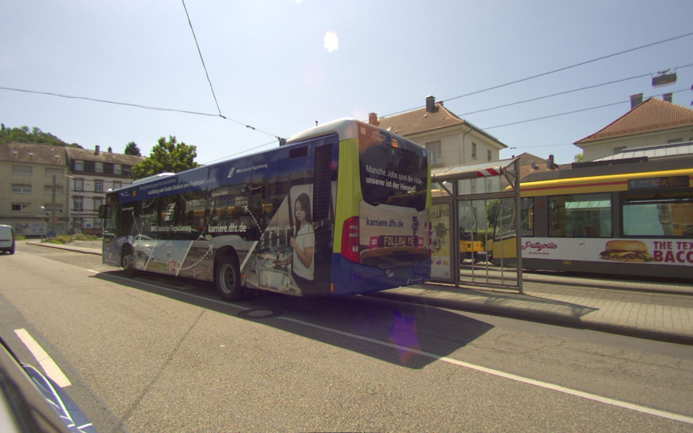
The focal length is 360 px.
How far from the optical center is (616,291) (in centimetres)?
845

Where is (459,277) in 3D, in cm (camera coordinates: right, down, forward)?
(270, 138, 821)

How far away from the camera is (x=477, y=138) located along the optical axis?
33610mm

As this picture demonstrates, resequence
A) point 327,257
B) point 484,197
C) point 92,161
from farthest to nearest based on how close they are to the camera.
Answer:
point 92,161 → point 484,197 → point 327,257

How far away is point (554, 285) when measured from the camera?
9.41m

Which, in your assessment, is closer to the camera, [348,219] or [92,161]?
[348,219]

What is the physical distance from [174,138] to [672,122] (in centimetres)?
5078

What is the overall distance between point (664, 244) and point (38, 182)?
78675 mm

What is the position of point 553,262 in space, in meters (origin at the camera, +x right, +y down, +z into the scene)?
(6.45, 1.40, 10.95)

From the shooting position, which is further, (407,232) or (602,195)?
(602,195)

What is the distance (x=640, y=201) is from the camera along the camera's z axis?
9.64 metres

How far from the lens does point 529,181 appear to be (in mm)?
11948

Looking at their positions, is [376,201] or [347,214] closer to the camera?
[347,214]

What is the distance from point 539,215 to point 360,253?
27.8 feet

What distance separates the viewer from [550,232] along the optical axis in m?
11.0

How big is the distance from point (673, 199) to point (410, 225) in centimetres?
793

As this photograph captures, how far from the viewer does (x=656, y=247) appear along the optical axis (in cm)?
936

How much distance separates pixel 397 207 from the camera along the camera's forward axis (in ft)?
19.6

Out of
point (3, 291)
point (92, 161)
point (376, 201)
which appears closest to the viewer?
point (376, 201)

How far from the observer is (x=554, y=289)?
8.82m

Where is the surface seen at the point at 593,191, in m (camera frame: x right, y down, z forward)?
(7.27, -0.66, 10.35)

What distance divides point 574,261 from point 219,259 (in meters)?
9.88

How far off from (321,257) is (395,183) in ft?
5.75
